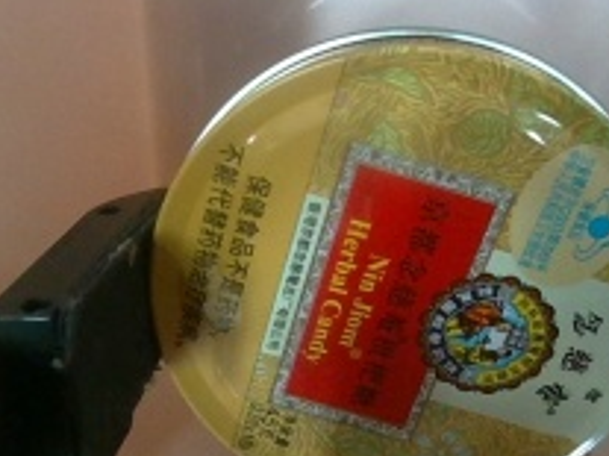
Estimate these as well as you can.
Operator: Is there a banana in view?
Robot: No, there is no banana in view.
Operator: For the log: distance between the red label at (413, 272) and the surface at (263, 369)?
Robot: Roughly 0.025 m.
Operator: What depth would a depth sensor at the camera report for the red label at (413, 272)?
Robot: Roughly 0.081 m.
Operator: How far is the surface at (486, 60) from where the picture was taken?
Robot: Roughly 0.071 m.
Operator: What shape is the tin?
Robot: Round
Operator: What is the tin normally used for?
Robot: It is normally used for holding herbal candy.
